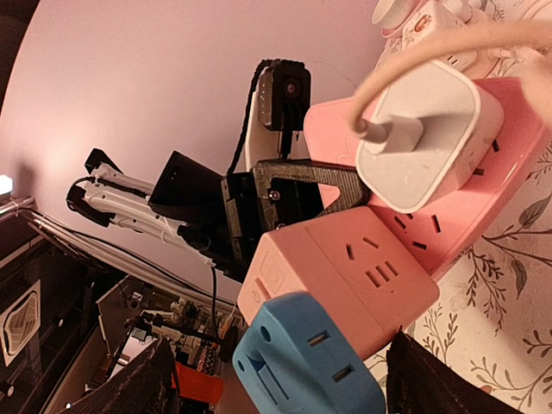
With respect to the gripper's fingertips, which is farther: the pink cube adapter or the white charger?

the white charger

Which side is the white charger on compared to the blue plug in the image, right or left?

right

